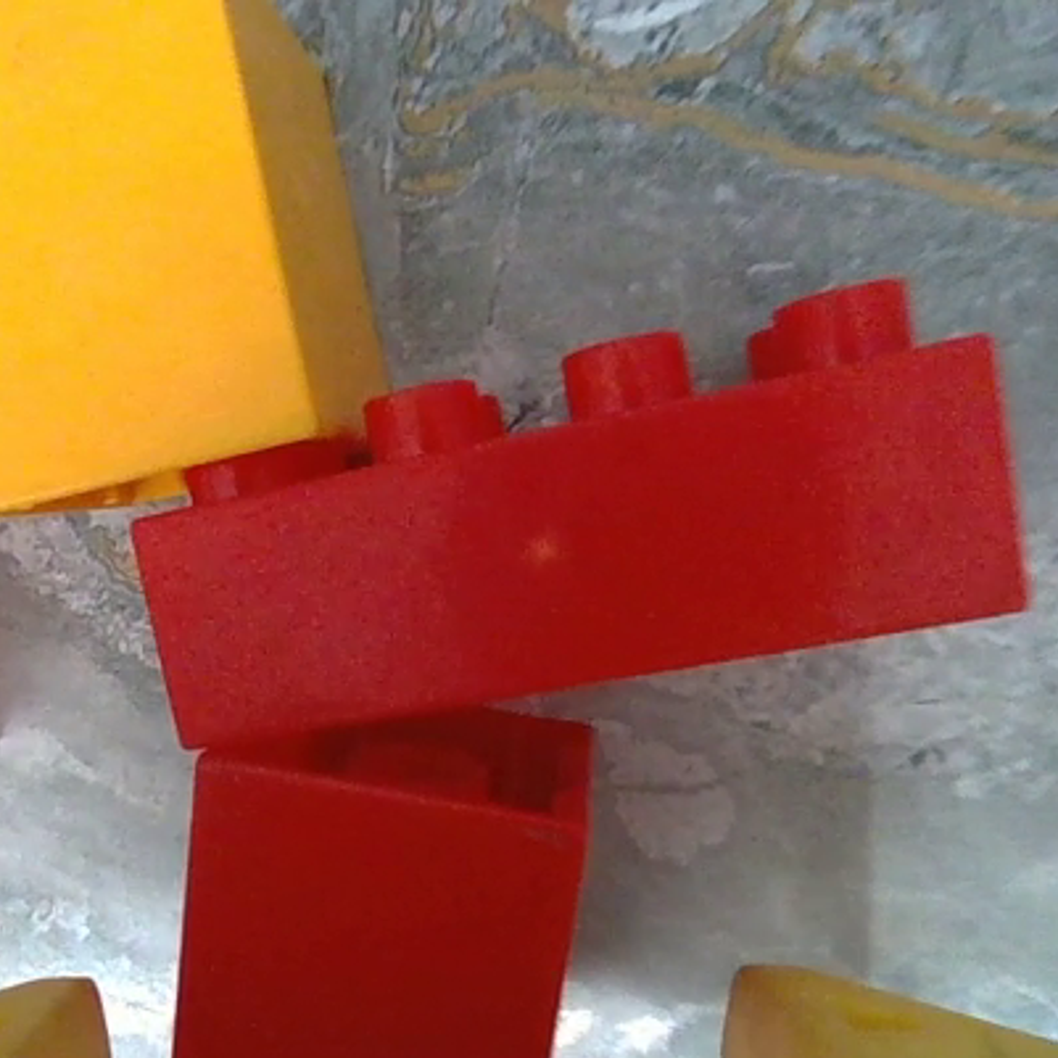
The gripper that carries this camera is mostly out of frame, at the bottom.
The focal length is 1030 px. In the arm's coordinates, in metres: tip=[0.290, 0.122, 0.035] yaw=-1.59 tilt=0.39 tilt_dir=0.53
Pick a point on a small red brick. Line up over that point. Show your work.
Small red brick: at (381, 980)
Where the gripper would land: (418, 1024)
Error right in the picture ≈ 0.000 m
Error up in the picture ≈ 0.009 m
Picture right, in the arm's axes = (cos(yaw), sin(yaw)) = (cos(-1.59), sin(-1.59)) = (-0.019, -1.000)
Picture up, in the arm's axes = (-sin(yaw), cos(yaw)) = (1.000, -0.019)
Move = error right × picture right + error up × picture up = 0.000 × (-0.019, -1.000) + 0.009 × (1.000, -0.019) = (0.009, 0.000) m
Target = tip + move = (0.290, 0.122) + (0.009, 0.000) = (0.299, 0.122) m
Distance to move = √(0.009² + 0.000²) = 0.009 m
Lined up already (within 0.02 m)? 0.009 < 0.02, so yes
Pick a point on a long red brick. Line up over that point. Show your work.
Long red brick: at (589, 542)
Where the gripper would land: (418, 1024)
Error right in the picture ≈ 0.016 m
Error up in the picture ≈ 0.043 m
Picture right, in the arm's axes = (cos(yaw), sin(yaw)) = (cos(-1.59), sin(-1.59)) = (-0.019, -1.000)
Picture up, in the arm's axes = (-sin(yaw), cos(yaw)) = (1.000, -0.019)
Move = error right × picture right + error up × picture up = 0.016 × (-0.019, -1.000) + 0.043 × (1.000, -0.019) = (0.043, -0.017) m
Target = tip + move = (0.290, 0.122) + (0.043, -0.017) = (0.333, 0.105) m
Distance to move = √(0.043² + (-0.017)²) = 0.046 m
Lined up already (within 0.02 m)? 0.046 ≥ 0.02, so no
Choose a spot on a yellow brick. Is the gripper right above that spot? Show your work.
Yellow brick: at (101, 238)
Where the gripper would land: (418, 1024)
Error right in the picture ≈ -0.020 m
Error up in the picture ≈ 0.067 m
Picture right, in the arm's axes = (cos(yaw), sin(yaw)) = (cos(-1.59), sin(-1.59)) = (-0.019, -1.000)
Picture up, in the arm's axes = (-sin(yaw), cos(yaw)) = (1.000, -0.019)
Move = error right × picture right + error up × picture up = -0.020 × (-0.019, -1.000) + 0.067 × (1.000, -0.019) = (0.067, 0.019) m
Target = tip + move = (0.290, 0.122) + (0.067, 0.019) = (0.357, 0.141) m
Distance to move = √(0.067² + 0.019²) = 0.070 m
Lined up (within 0.02 m)? 0.070 ≥ 0.02, so no
